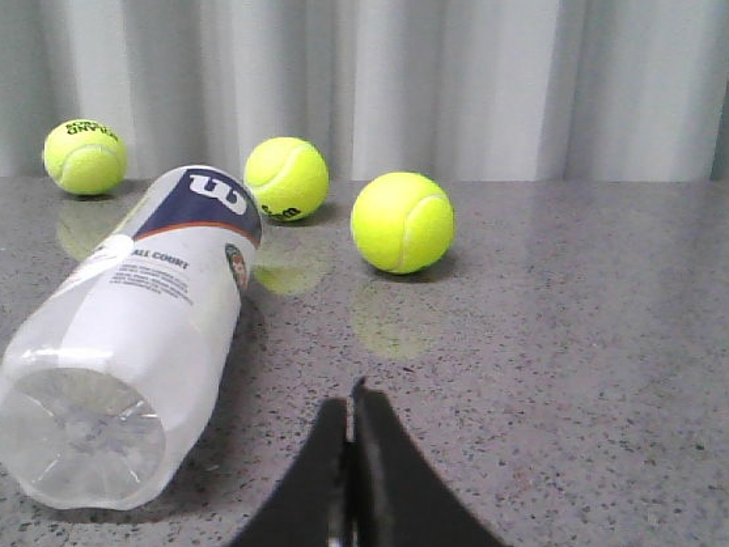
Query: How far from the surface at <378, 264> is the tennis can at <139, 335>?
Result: I'd say 8.9in.
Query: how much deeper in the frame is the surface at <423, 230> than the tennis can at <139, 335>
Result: My estimate is 7.5in.
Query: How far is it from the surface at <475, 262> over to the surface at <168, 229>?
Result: Close to 9.4in.
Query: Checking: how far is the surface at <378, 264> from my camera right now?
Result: I'd estimate 16.7in.
